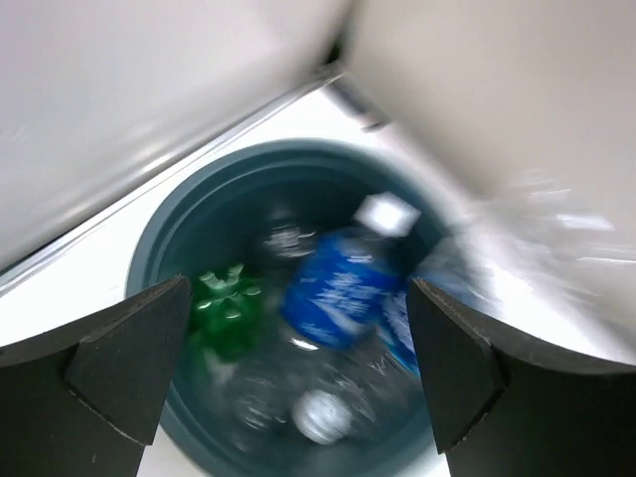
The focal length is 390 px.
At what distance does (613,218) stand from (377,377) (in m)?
0.404

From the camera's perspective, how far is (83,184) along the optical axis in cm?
45.9

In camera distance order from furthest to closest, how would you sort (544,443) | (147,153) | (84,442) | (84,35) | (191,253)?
1. (147,153)
2. (84,35)
3. (191,253)
4. (84,442)
5. (544,443)

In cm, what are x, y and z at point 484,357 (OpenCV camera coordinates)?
(3.6, 2.4, 8.0)

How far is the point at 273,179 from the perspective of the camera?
0.929 ft

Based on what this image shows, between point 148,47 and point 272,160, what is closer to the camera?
point 272,160

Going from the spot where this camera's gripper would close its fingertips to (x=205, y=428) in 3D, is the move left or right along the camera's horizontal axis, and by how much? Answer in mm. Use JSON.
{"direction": "left", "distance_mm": 52}

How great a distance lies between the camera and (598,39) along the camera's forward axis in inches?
15.04

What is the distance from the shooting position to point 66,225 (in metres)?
0.473

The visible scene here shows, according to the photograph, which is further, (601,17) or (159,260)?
(601,17)

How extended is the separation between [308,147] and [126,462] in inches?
9.26

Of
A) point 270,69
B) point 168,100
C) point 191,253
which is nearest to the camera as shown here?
point 191,253

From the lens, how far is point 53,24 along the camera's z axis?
0.951 feet

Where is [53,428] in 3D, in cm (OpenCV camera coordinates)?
(-4.9, 3.6, 7.3)

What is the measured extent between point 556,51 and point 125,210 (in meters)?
0.530

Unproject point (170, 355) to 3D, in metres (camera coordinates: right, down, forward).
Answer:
(-0.047, 0.038, 0.131)

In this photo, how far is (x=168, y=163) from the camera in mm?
530

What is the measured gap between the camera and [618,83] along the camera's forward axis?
15.43 inches

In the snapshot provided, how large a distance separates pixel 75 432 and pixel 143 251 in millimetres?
180

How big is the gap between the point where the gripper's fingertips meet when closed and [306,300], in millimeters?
136

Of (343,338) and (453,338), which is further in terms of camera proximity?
(343,338)

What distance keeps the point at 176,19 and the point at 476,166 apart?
442 mm

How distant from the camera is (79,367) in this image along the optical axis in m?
0.081

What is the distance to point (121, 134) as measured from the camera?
1.442 ft

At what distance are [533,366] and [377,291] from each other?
0.208 meters

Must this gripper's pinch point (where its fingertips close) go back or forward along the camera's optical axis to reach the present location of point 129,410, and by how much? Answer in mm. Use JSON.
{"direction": "back", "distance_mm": 47}

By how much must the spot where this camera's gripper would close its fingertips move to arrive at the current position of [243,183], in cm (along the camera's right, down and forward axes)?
(-4.2, -5.9, 12.8)
